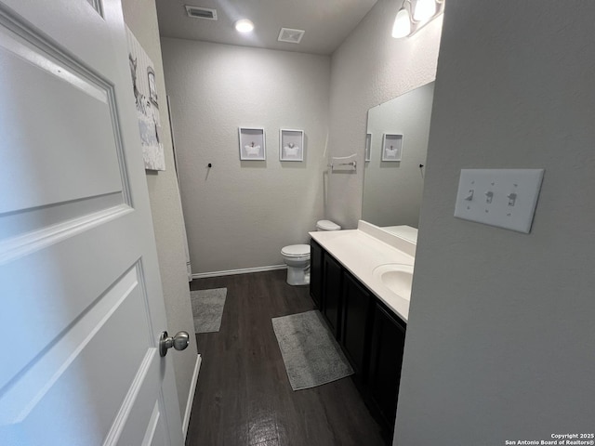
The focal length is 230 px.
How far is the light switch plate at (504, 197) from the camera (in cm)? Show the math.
Edges: (455, 201), (537, 201)
Actual size ≈ 18.0 cm
Size in pixels = 537 − 455 = 82 px
Distance from the camera = focal length × actual size ÷ size in pixels = 230 × 18.0 ÷ 82 = 50.5 cm
